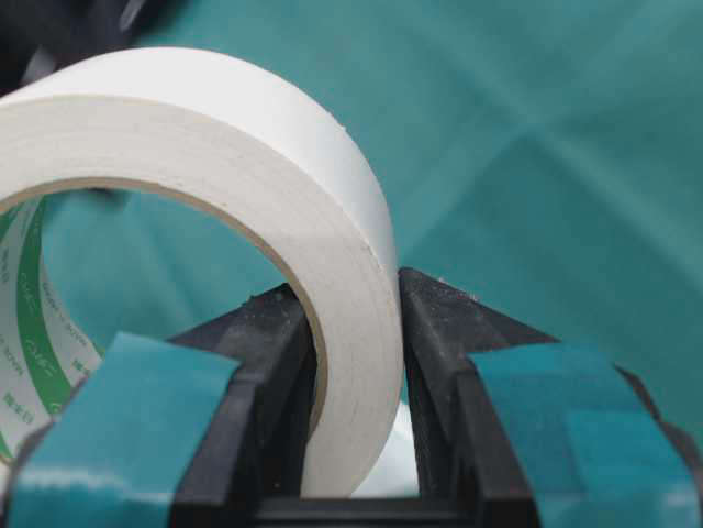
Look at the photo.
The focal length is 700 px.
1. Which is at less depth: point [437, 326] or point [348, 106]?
point [437, 326]
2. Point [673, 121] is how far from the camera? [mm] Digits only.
305
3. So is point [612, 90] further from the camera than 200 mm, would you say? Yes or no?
yes
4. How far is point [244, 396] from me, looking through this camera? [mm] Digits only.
83
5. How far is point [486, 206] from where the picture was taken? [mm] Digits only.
362
